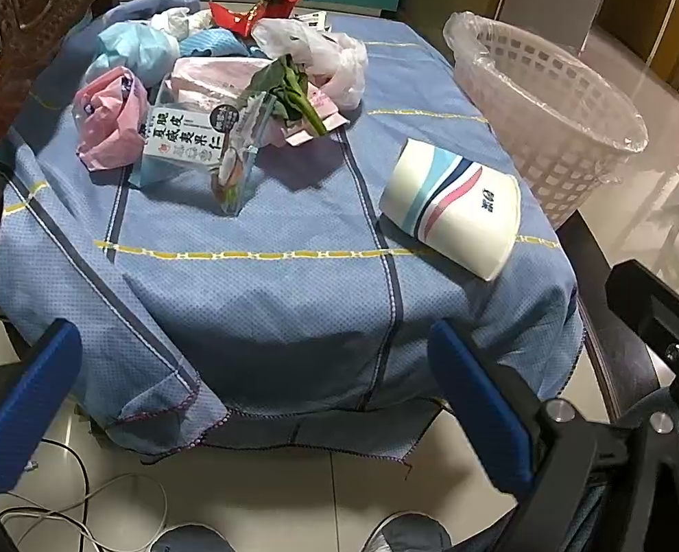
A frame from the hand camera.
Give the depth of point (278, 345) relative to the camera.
Close to 236 mm.
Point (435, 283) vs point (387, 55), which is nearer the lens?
That would be point (435, 283).
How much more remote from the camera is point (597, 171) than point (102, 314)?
Roughly 193 mm farther from the camera.
